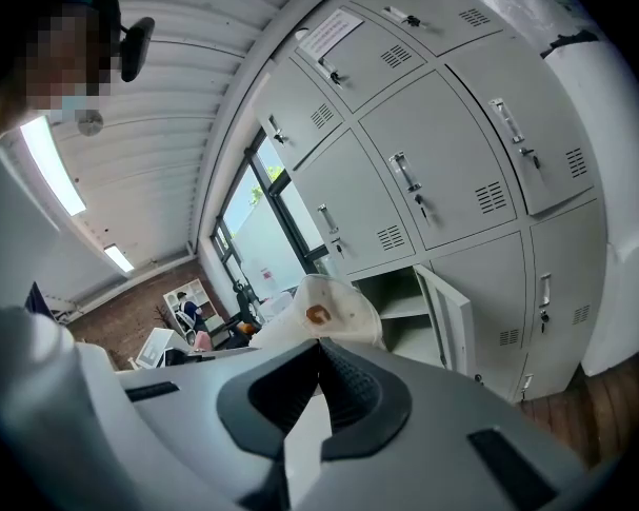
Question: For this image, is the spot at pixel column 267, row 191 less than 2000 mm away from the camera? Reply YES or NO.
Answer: YES

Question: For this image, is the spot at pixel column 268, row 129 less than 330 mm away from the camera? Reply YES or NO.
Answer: NO

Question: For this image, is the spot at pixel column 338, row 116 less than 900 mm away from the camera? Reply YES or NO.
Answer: YES

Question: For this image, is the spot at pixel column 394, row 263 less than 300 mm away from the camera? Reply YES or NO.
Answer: NO

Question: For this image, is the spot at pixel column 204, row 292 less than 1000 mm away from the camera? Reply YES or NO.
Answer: NO

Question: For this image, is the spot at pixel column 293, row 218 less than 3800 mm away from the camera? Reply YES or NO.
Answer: YES

